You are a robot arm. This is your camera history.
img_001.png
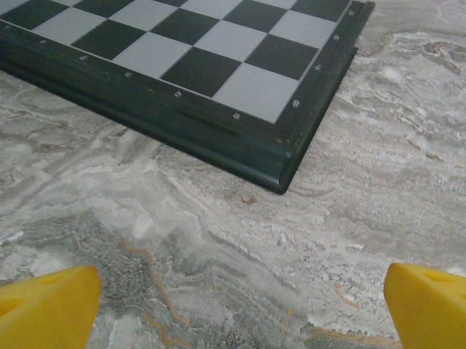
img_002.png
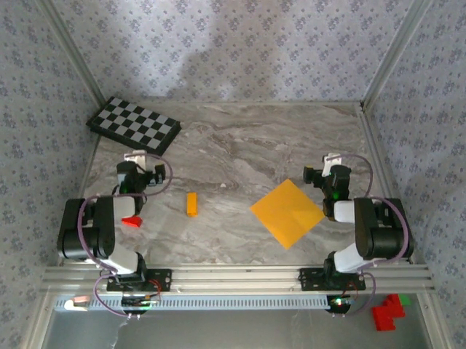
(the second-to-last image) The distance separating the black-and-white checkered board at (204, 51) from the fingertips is 16.2 centimeters.
